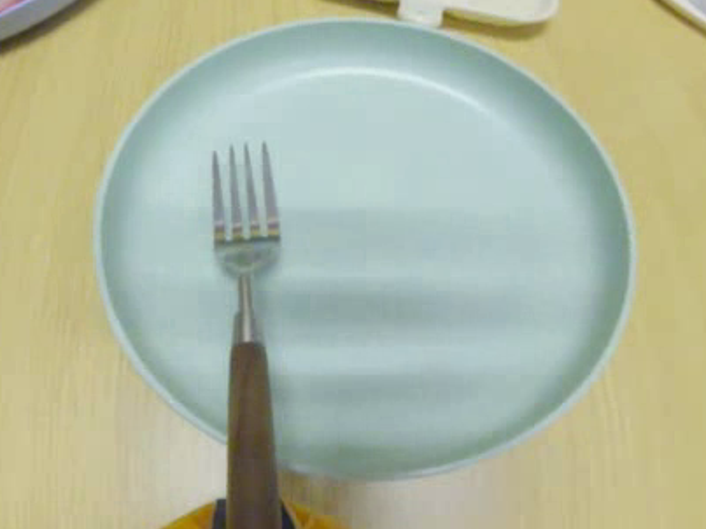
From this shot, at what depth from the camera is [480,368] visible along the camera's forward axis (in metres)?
0.208

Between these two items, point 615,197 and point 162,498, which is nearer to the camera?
point 162,498

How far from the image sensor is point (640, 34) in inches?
12.42

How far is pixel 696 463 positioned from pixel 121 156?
0.946ft

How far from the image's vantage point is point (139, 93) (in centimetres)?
26.0

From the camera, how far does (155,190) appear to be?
0.724 ft

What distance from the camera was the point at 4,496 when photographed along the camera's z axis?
6.88 inches

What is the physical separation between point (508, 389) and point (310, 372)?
0.246 feet

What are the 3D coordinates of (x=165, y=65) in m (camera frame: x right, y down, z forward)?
(-0.096, -0.122, 0.270)

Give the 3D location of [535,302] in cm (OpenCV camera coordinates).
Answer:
(7.5, 1.7, 22.2)

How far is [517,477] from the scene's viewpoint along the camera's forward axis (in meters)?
0.198

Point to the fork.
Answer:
[249, 319]

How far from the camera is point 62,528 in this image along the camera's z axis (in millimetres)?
173

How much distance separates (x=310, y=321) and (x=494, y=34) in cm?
22.7

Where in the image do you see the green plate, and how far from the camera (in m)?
[466, 319], 0.217 m

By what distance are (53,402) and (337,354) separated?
4.51 inches

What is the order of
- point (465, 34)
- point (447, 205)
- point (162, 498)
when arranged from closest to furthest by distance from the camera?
point (162, 498)
point (447, 205)
point (465, 34)

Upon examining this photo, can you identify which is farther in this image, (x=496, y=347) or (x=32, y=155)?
(x=32, y=155)

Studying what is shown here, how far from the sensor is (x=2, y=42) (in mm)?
273
